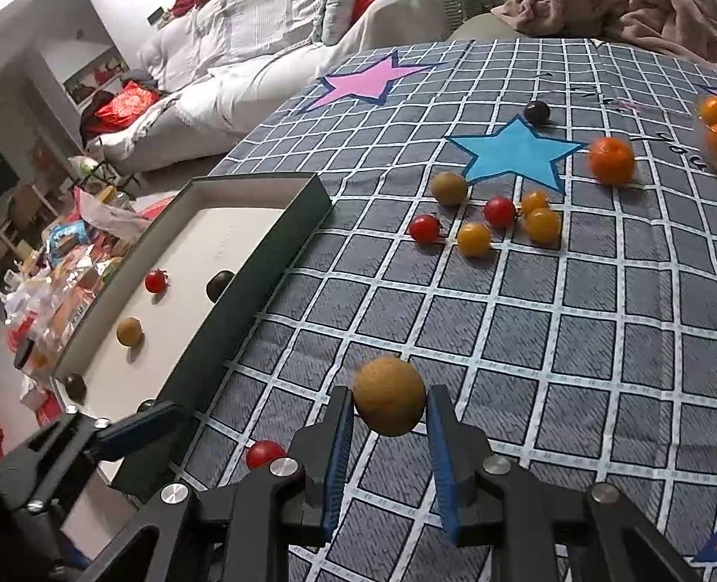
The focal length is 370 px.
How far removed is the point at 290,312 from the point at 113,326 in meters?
0.236

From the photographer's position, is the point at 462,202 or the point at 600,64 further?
the point at 600,64

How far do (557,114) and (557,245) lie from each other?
0.188 m

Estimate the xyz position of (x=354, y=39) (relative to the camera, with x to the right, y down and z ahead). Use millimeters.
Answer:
(-28, -733, 883)

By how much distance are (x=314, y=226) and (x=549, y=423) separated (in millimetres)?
231

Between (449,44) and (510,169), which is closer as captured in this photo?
(510,169)

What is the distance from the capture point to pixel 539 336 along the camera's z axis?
179 mm

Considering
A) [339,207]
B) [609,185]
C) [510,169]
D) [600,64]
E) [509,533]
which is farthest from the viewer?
[600,64]

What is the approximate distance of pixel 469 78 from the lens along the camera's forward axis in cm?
40.2

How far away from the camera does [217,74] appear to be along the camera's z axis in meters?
1.546

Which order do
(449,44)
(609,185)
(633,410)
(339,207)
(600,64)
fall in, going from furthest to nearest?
1. (449,44)
2. (600,64)
3. (339,207)
4. (609,185)
5. (633,410)

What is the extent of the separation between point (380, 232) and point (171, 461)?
0.742 feet

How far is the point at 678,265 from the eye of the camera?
16.2 centimetres

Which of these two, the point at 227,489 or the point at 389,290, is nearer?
the point at 227,489

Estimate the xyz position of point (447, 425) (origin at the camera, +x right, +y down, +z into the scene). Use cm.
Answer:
(2.4, 3.7, 9.4)

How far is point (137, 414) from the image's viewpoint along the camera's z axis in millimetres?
159

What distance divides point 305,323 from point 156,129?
201.1 cm

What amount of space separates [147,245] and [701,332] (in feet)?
1.625

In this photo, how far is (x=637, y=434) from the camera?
0.126 metres

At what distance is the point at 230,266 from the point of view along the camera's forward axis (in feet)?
1.008

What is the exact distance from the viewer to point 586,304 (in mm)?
178

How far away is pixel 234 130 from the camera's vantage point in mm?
1409

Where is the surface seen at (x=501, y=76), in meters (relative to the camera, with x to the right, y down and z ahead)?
(0.176, -0.276, 0.382)
